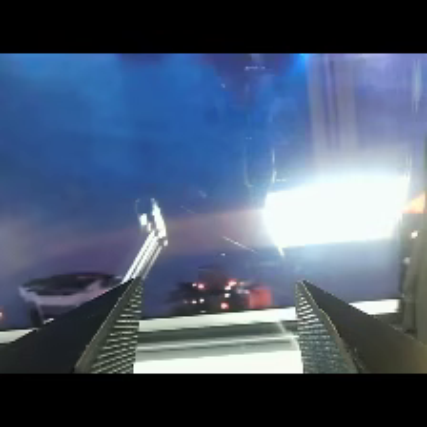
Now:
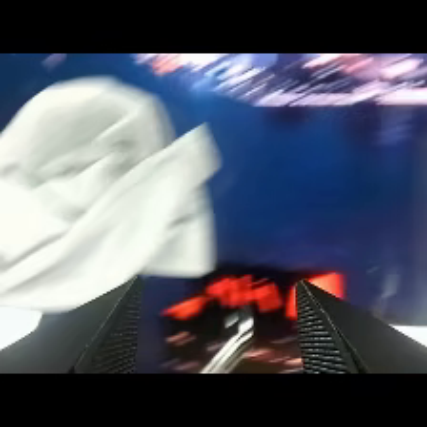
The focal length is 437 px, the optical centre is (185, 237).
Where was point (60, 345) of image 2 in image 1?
on the gripper
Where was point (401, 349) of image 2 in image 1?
on the gripper
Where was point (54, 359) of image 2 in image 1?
on the gripper
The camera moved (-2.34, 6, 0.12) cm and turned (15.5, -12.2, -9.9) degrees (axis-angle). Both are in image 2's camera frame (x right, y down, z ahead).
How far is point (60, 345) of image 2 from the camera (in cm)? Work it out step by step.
In image 1: it moves with the camera, so can't triangulate
Depth ≈ 11.7 cm
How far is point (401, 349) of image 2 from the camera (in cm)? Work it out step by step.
In image 1: it moves with the camera, so can't triangulate
Depth ≈ 11.6 cm
